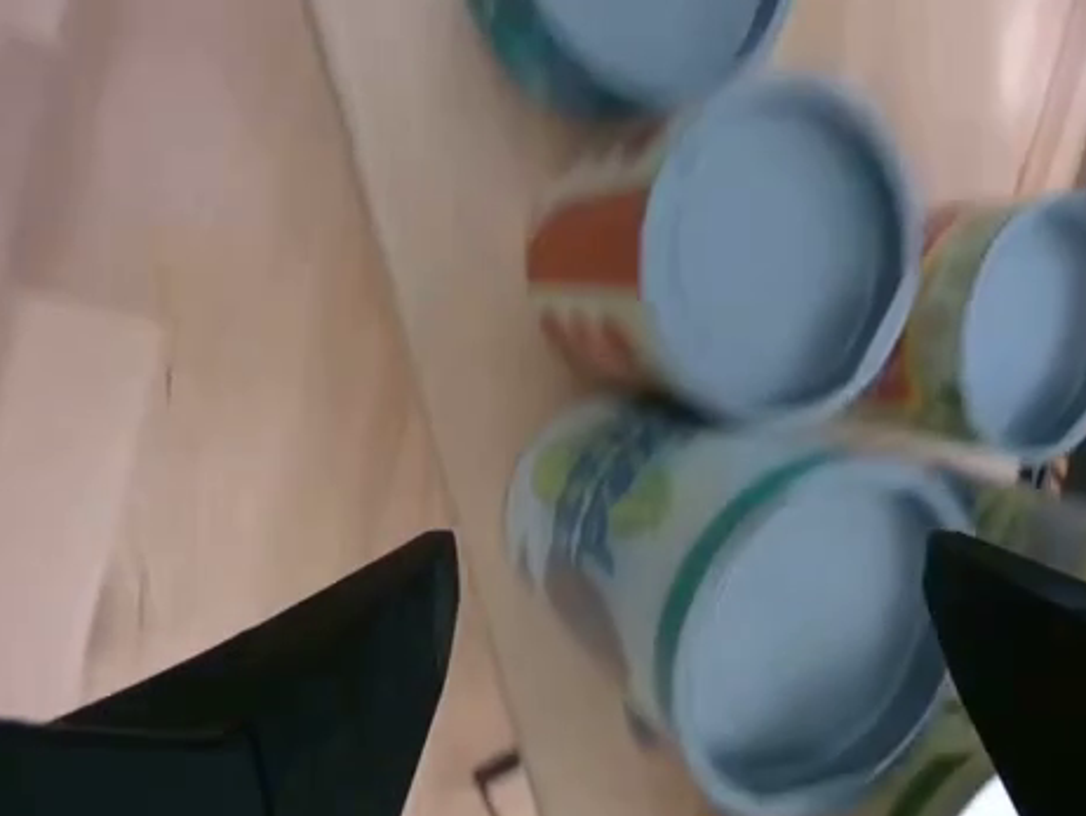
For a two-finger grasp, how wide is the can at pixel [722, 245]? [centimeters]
7.9 centimeters.

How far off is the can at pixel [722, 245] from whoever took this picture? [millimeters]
143 millimeters.

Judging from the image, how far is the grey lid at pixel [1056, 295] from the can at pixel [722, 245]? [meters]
0.102 meters.

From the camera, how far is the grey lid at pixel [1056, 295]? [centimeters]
19.1 centimeters.

